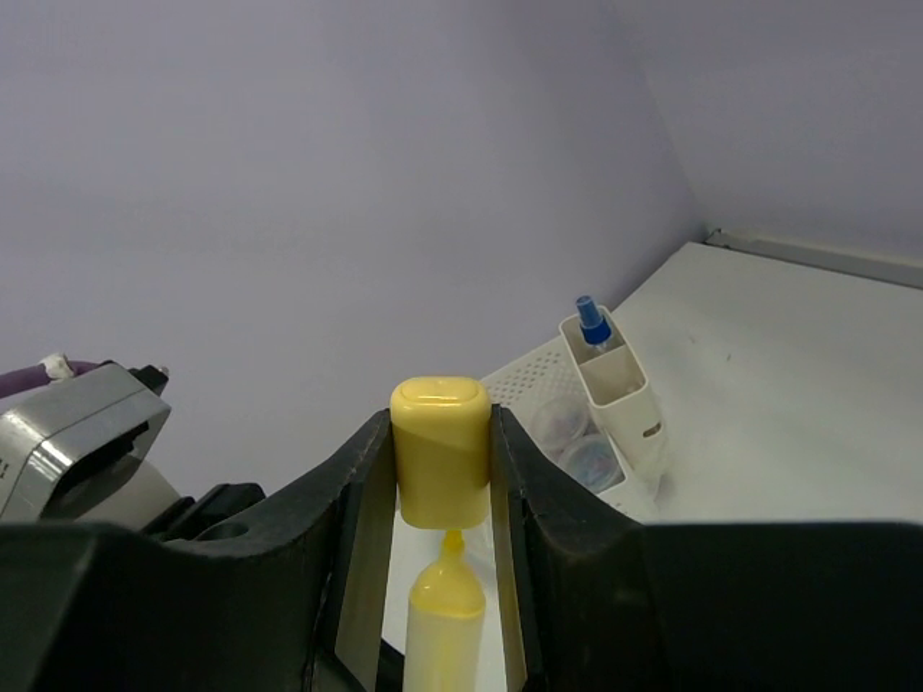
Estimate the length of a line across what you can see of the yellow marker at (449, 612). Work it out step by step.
Physical size ≈ 2.2 cm
Edge pixels: (410, 609), (483, 615)
Apparent size = sqrt((483 - 410)^2 + (615 - 609)^2) = 73 px
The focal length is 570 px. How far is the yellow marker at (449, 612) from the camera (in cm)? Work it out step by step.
Depth = focal length * physical size / apparent size = 570 * 2.2 / 73 = 17.2 cm
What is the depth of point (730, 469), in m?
0.47
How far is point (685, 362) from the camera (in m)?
0.59
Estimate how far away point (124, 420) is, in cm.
16.4
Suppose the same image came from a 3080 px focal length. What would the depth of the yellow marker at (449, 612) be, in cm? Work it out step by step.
Depth = focal length * physical size / apparent size = 3080 * 2.2 / 73 = 92.8 cm
